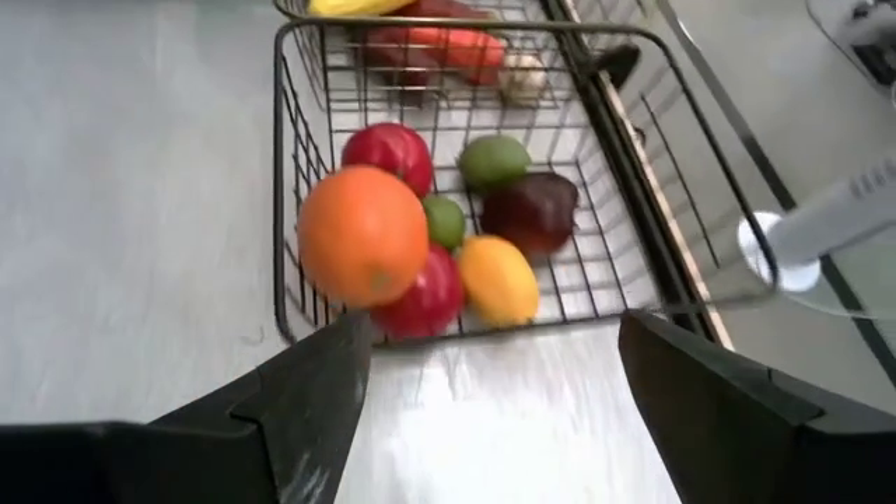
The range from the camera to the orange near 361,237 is 23 centimetres.
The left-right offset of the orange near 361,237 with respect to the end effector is 6 centimetres left.
